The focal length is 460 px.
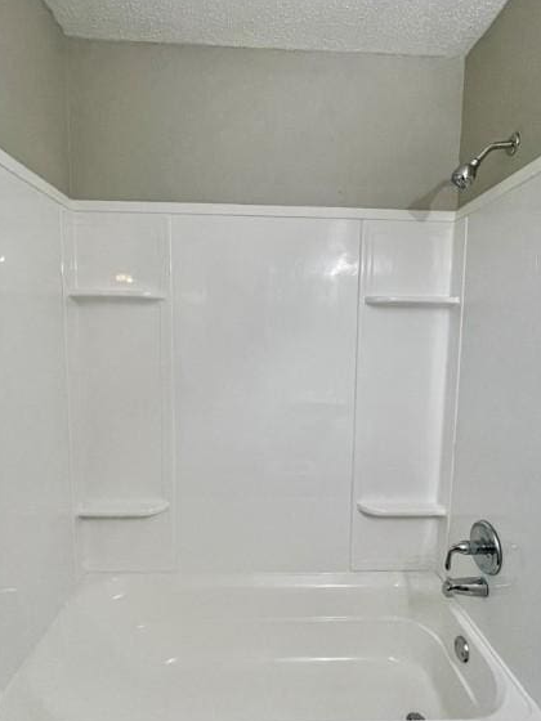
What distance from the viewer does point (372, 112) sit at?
1.69 meters

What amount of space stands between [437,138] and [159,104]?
1009mm

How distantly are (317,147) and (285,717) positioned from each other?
6.47 ft

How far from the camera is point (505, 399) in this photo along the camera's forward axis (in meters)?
1.33

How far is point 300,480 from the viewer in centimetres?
175

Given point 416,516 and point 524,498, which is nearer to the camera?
point 524,498

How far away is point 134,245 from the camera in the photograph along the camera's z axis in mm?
1660

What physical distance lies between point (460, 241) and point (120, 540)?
5.52 ft

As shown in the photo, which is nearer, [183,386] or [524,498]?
[524,498]

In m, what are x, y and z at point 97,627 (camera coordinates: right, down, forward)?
(-0.62, 0.95, 1.60)

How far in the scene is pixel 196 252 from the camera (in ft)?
5.48

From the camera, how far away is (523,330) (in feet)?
4.11

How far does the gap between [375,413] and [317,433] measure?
23 cm

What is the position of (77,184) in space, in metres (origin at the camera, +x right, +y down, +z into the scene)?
(-0.68, -0.62, 1.66)

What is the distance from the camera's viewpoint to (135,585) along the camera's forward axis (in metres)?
1.71

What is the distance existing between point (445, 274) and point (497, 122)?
0.50 metres

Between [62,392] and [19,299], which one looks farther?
[62,392]

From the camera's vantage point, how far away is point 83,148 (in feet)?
5.39

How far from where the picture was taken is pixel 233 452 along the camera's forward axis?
1.73 metres

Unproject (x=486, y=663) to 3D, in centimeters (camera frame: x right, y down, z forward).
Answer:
(63, 88, 128)

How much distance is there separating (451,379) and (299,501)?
74 cm
